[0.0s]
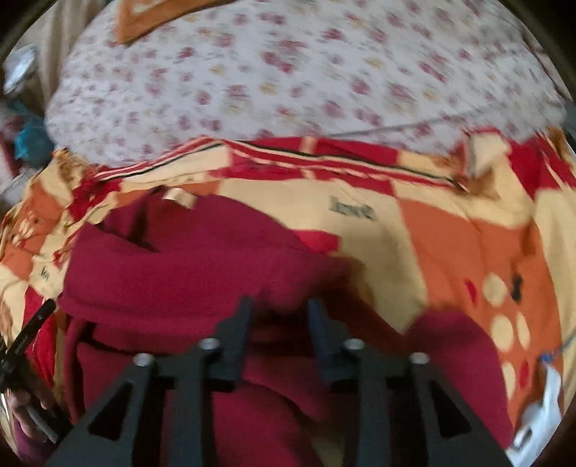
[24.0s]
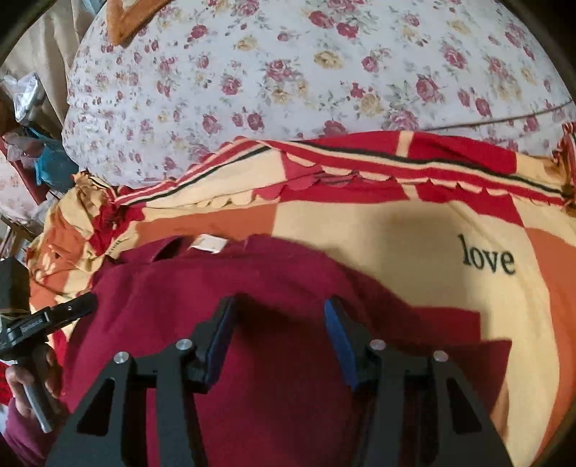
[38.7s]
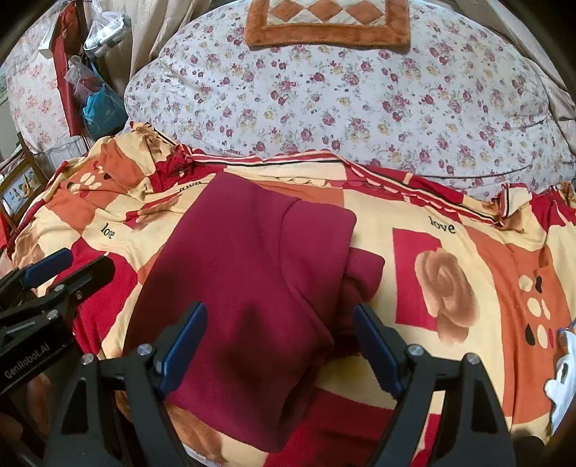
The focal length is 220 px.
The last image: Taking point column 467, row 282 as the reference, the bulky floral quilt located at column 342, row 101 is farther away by 0.169 meters.
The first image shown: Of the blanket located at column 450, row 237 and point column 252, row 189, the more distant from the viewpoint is point column 252, row 189.
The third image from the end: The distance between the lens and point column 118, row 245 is 0.210 meters.
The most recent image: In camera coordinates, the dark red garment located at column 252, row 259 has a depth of 0.195 meters.
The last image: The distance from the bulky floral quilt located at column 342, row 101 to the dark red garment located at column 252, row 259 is 0.402 meters.
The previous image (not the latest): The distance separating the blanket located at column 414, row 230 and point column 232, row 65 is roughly 0.260 meters.
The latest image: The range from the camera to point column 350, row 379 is 0.166 meters.
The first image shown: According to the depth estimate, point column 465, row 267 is 0.176 meters from the camera.
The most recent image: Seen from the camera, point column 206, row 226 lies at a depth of 0.215 meters.
